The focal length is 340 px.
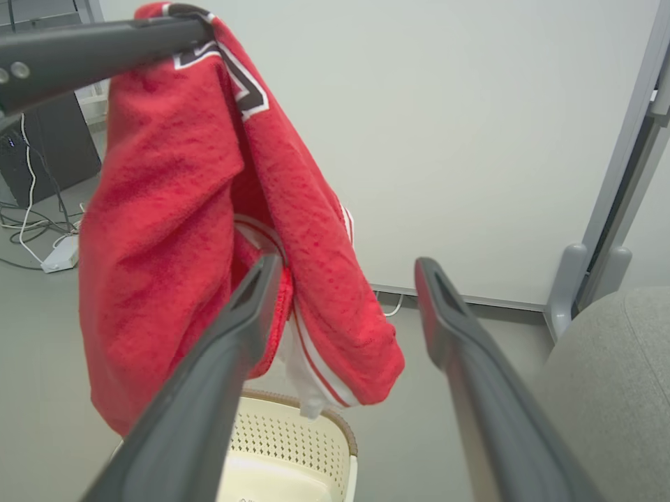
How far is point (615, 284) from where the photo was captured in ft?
2.136

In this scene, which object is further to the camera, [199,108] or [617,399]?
[617,399]

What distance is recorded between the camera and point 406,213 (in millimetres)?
706

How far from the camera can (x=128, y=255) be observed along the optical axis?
120 mm

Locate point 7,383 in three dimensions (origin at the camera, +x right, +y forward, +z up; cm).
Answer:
(-71.5, 74.0, -29.0)

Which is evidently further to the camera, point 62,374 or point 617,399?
point 62,374

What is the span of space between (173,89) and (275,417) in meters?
0.496

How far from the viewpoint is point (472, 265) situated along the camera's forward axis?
72.7 centimetres

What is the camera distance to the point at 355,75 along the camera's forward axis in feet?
1.950

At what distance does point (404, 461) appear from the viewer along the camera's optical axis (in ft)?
1.833

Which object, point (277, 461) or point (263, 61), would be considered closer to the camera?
point (277, 461)

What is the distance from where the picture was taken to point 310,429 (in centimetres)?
49.7

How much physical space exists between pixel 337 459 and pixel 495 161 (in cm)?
55.3

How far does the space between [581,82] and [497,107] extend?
125 millimetres

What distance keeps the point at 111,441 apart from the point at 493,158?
855 mm

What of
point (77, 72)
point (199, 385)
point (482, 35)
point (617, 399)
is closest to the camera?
point (199, 385)

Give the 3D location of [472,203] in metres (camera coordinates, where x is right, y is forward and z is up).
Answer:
(0.268, 0.656, 0.093)

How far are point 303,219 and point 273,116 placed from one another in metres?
0.042

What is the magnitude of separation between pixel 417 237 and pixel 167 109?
0.653m

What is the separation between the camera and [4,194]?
1.451m

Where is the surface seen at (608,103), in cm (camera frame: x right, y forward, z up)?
(43.4, 50.5, 23.4)

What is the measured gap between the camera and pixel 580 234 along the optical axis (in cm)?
62.7

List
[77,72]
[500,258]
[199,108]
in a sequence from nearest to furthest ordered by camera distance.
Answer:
1. [77,72]
2. [199,108]
3. [500,258]
